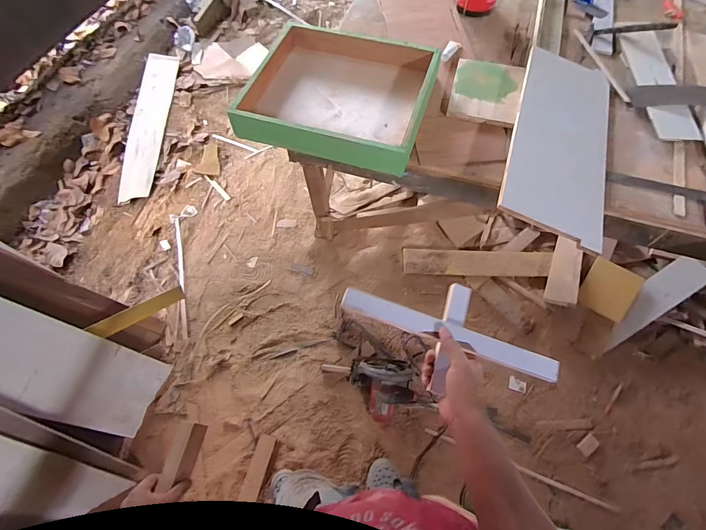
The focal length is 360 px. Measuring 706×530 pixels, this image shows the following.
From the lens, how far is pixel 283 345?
64.88 inches

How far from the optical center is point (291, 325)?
5.479ft

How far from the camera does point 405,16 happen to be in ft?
4.581

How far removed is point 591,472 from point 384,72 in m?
1.668

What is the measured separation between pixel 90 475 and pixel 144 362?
414 millimetres

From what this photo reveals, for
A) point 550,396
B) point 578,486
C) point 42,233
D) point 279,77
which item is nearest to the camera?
point 279,77

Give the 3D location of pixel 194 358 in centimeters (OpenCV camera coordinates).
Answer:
(-69.7, 41.5, 157.4)

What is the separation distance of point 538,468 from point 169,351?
1609 millimetres

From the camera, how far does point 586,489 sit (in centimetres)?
134.8

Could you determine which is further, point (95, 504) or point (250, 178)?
point (250, 178)

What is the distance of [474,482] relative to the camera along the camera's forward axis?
49.3cm

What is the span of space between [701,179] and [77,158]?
9.479ft

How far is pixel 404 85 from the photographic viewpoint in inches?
46.46

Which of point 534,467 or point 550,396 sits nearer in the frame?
point 534,467

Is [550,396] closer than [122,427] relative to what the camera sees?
No

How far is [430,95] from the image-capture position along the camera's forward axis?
118.7 centimetres

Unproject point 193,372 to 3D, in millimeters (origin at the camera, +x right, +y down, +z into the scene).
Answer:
(-697, 469, 1561)

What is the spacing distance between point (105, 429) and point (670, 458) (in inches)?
86.23

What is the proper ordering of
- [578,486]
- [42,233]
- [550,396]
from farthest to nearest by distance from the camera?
[42,233] > [550,396] > [578,486]

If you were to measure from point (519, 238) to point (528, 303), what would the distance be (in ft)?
1.116

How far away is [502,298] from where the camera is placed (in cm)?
166.4

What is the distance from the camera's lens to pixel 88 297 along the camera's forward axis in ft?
4.463

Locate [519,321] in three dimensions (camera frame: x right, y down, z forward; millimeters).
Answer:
(767, 260, 1640)
